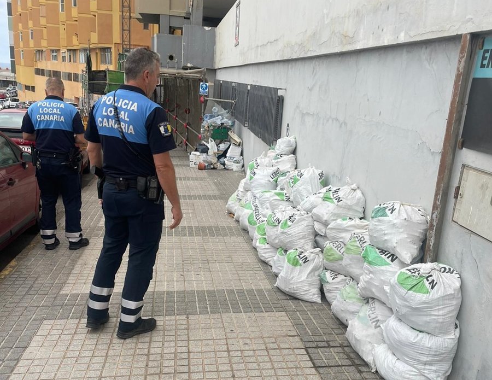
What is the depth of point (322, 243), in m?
4.199
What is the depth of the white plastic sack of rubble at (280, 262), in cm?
426.2
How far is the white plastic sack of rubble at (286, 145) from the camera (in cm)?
608.2
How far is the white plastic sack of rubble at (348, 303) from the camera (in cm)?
338.3
